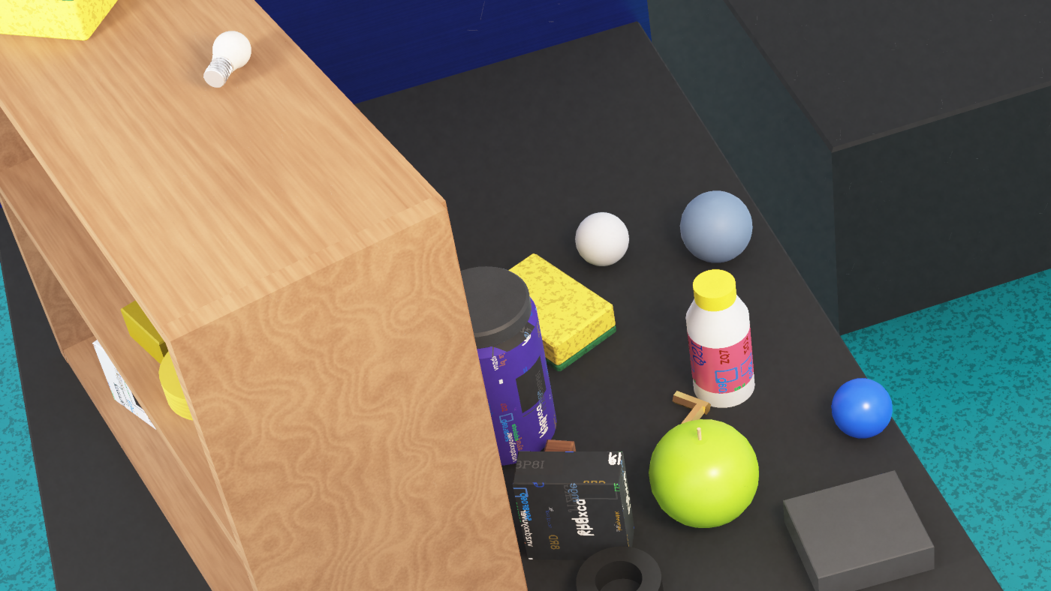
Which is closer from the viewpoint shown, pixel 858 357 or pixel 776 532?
pixel 776 532

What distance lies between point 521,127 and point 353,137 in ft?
2.010

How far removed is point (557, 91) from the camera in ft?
5.919

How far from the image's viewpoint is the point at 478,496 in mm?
1256

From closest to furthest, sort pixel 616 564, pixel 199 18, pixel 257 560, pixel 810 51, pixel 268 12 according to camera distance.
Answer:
pixel 257 560 < pixel 199 18 < pixel 616 564 < pixel 268 12 < pixel 810 51

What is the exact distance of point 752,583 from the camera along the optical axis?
4.494 ft

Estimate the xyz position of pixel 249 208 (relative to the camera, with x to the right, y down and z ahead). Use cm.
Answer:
(-15.4, -4.8, 113.5)

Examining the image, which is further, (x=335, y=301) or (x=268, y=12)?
(x=268, y=12)

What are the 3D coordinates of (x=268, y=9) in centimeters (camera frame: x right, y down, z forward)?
(-22.1, -24.6, 174.3)

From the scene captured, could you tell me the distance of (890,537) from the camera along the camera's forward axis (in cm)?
135.2

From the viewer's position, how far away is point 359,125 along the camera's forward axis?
3.864 ft

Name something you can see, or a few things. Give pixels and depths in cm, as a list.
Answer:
- bulb (227, 57): 121.6 cm

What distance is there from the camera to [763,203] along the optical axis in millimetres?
2715

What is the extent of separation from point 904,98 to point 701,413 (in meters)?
1.025

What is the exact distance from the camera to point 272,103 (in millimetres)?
1205

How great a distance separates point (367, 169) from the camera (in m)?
1.146

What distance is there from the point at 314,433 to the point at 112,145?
0.212 meters

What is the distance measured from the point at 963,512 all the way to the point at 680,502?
103.4cm
